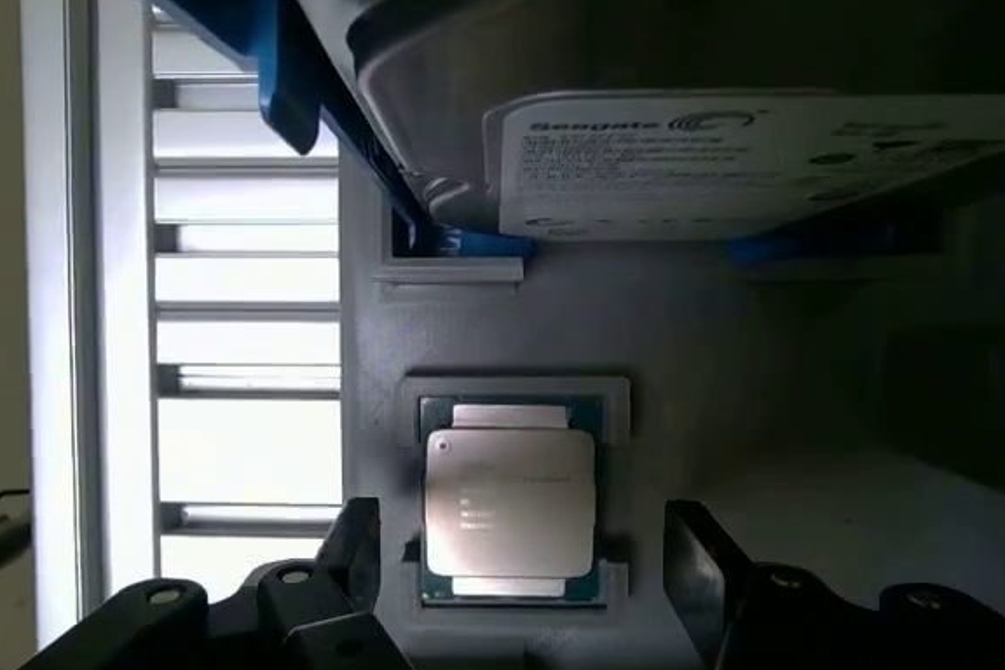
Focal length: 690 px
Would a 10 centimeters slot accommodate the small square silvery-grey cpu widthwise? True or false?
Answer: True.
